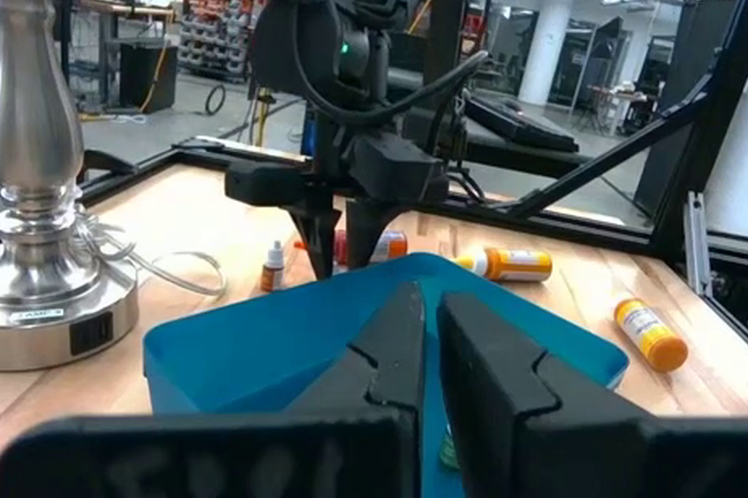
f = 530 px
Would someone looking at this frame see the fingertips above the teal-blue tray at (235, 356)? Yes
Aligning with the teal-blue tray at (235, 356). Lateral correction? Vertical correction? Left by 106 millimeters / down by 137 millimeters
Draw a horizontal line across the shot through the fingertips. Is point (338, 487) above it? No
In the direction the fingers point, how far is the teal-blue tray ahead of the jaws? 177 millimeters
